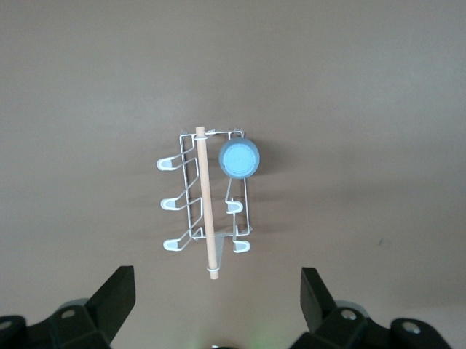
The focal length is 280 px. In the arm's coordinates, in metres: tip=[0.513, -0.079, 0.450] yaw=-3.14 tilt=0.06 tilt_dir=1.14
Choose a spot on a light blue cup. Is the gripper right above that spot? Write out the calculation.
Light blue cup: at (238, 156)
Where the gripper would land: (235, 177)
Error right in the image ≈ 0.009 m
Error up in the image ≈ 0.055 m
Image right, in the arm's axes = (cos(yaw), sin(yaw)) = (cos(-3.14), sin(-3.14)) = (-1.000, -0.002)
Image up, in the arm's axes = (-sin(yaw), cos(yaw)) = (0.002, -1.000)
Move = error right · image right + error up · image up = 0.009 · (-1.000, -0.002) + 0.055 · (0.002, -1.000) = (-0.009, -0.055) m
Target = tip + move = (0.513, -0.079) + (-0.009, -0.055) = (0.504, -0.134) m
Length of the move = √((-0.009)² + (-0.055)²) = 0.056 m
Lined up (within 0.02 m)? 0.056 ≥ 0.02, so no
